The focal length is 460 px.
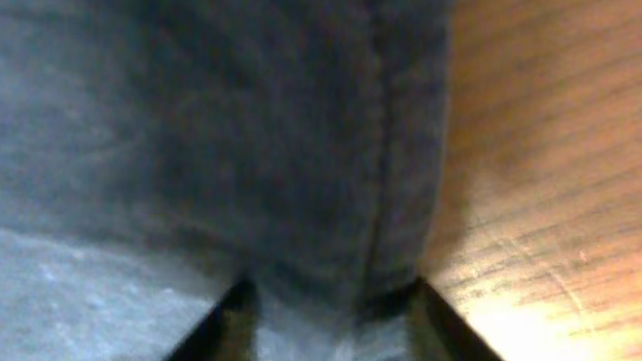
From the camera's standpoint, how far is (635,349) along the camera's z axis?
95 millimetres

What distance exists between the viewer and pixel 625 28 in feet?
0.229

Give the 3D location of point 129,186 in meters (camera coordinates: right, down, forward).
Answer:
(-0.034, 0.001, 0.083)

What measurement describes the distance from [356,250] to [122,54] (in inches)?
2.08

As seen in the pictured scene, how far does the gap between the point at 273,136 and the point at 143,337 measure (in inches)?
2.12

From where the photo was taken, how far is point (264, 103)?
0.076 m

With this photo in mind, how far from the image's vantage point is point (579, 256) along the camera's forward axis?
0.087m

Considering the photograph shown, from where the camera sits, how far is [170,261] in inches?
3.51

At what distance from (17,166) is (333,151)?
5.7 centimetres

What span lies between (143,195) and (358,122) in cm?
4.1

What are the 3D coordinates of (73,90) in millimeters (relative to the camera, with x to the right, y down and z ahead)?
(-42, -15, 77)

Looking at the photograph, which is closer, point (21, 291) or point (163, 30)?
point (163, 30)

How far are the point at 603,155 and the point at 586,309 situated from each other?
3.3cm

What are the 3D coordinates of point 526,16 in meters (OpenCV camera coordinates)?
(0.033, -0.026, 0.071)

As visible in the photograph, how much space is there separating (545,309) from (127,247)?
8.4cm

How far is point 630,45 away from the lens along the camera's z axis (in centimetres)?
7.1

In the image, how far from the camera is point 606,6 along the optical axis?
0.226 feet

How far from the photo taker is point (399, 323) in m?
0.095

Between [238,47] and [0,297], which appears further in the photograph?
[0,297]

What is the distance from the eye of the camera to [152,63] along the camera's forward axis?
0.245 feet

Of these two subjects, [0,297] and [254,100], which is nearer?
[254,100]
